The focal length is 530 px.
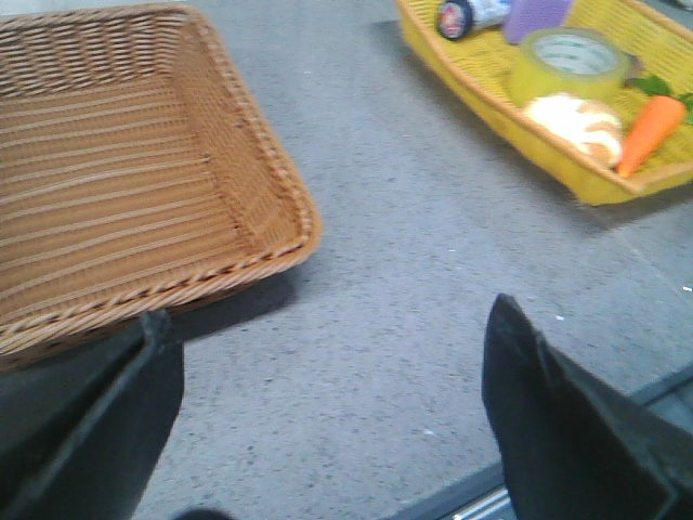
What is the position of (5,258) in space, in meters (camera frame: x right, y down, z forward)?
(-0.227, 0.015, 0.356)

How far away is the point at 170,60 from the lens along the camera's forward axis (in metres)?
0.514

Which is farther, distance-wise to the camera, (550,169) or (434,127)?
(434,127)

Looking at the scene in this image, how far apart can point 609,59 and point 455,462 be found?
0.441 m

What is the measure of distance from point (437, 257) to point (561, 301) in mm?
96

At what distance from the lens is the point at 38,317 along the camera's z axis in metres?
0.268

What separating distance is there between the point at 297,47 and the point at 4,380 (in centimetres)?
45.7

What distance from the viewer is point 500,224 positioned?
17.61 inches

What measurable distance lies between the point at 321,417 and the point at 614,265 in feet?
0.878

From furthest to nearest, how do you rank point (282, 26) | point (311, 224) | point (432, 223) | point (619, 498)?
point (282, 26)
point (432, 223)
point (311, 224)
point (619, 498)

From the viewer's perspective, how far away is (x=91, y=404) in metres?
0.077

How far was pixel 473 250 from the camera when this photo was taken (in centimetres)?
42.4

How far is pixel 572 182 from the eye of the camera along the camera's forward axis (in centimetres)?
44.2

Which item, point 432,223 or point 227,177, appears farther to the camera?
point 432,223

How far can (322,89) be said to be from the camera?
565 mm

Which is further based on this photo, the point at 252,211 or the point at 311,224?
the point at 252,211

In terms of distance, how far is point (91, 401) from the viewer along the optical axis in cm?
7.7

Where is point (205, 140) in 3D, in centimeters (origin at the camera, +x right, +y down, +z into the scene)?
(-11.9, -8.0, 44.7)

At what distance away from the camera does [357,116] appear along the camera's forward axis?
53.7 cm

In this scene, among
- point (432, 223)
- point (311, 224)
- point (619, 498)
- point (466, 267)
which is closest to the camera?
point (619, 498)

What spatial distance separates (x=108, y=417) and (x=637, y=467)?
0.071m

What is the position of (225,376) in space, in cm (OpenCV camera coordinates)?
(-7.5, 8.7, 32.9)
